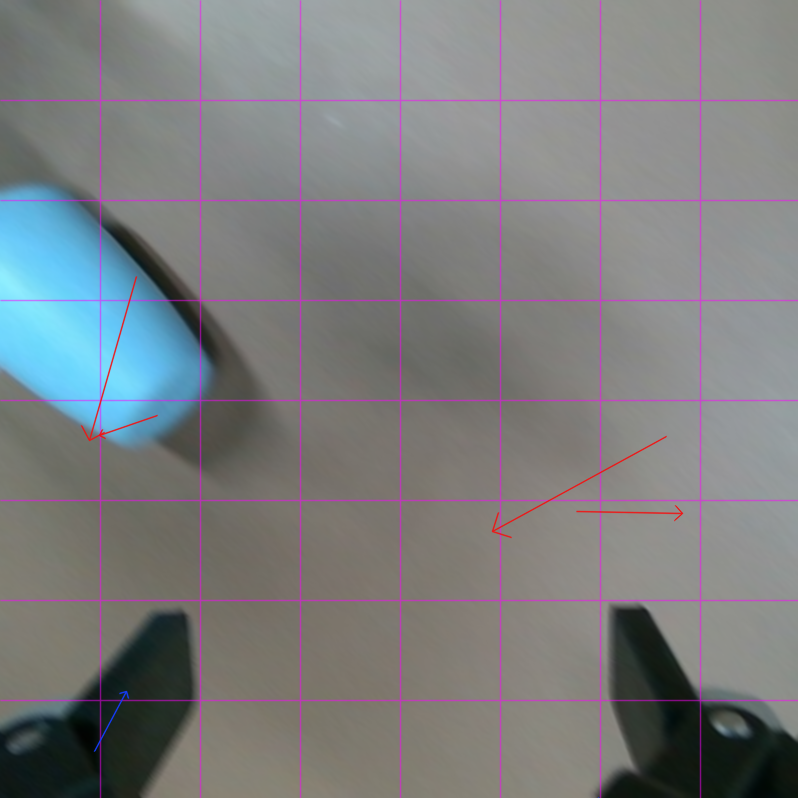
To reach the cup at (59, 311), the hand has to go left.
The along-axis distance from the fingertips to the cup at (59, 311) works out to 12.9 centimeters.
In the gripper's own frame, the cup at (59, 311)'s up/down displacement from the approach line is 6.5 centimeters up.
